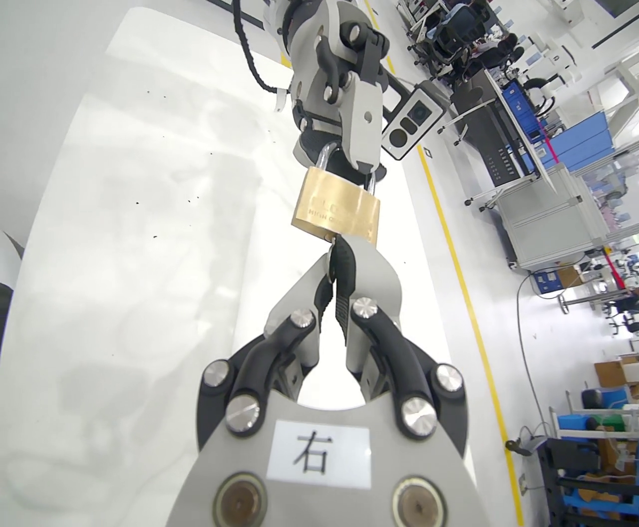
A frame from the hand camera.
lens-to-point (481, 242) distance: 2.46 metres
the table at pixel (125, 249) ↔ point (548, 433) distance: 3.27 metres
the table at pixel (125, 249) depth estimate: 0.25 metres
greater camera distance (point (185, 211), point (485, 160)): point (485, 160)
how much farther point (414, 34) is than point (548, 433): 2.23 metres
